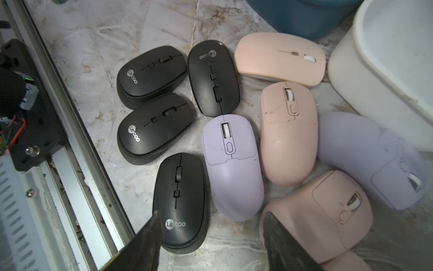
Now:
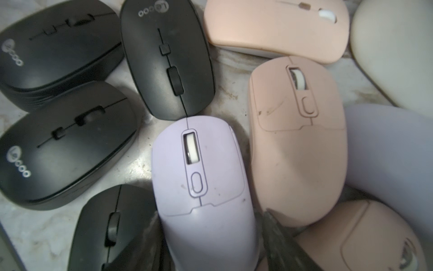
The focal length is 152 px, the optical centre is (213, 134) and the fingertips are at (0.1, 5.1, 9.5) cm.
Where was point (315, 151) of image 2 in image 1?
[296, 134]
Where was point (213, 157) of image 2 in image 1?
[239, 135]
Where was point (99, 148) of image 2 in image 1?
[173, 130]
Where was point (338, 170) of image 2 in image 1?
[310, 146]
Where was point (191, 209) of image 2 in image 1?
[226, 160]
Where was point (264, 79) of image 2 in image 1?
[270, 94]
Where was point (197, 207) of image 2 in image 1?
[229, 159]
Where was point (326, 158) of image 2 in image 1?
[302, 138]
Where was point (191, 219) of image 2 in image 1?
[226, 165]
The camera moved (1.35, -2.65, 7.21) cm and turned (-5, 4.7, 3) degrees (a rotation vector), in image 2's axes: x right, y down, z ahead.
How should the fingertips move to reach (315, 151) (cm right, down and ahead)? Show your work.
Same point in image 1: (296, 134)
Lens distortion: small
Without the rotation = (296, 134) rotated by (5, -4.7, -3) degrees = (280, 117)
Shift in x = 280 - 315 = -35 px
Pixels from centre = 280 - 213 = 67 px
Depth = (focal length × move right - pixels from centre × move ahead) / shift = (152 × 1.35 - 67 × 7.21) / (-35) = (205.2 - 483.07) / (-35) = -277.87 / (-35) = 7.9 cm
Right of the camera = (x - centre x) × depth / focal length = (315 - 213) × 7.9 / 152 = 5.3 cm
Down from the camera = (y - centre y) × depth / focal length = (151 - 134) × 7.9 / 152 = 0.9 cm
From the fingertips = (right, down, depth) - fingertips = (5.3, 0.9, 7.9) - (0.1, 5.1, 9.5) = (5.2, -4.2, -1.6) cm
Between the fingers? no
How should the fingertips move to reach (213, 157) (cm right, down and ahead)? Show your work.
Same point in image 1: (239, 135)
Lens distortion: small
Without the rotation = (239, 135) rotated by (5, -4.7, -3) degrees = (226, 121)
Shift in y = 121 - 157 = -36 px
Pixels from centre = 121 - 134 = -13 px
Depth = (focal length × move down - pixels from centre × move ahead) / shift = (152 × (-2.65) - (-13) × 7.21) / (-36) = (-402.8 - (-93.73)) / (-36) = -309.07 / (-36) = 8.6 cm
Right of the camera = (x - centre x) × depth / focal length = (213 - 213) × 8.6 / 152 = 0.0 cm
Down from the camera = (y - centre y) × depth / focal length = (157 - 134) × 8.6 / 152 = 1.3 cm
From the fingertips = (right, down, depth) - fingertips = (0.0, 1.3, 8.6) - (0.1, 5.1, 9.5) = (-0.1, -3.8, -0.9) cm
Between the fingers? no
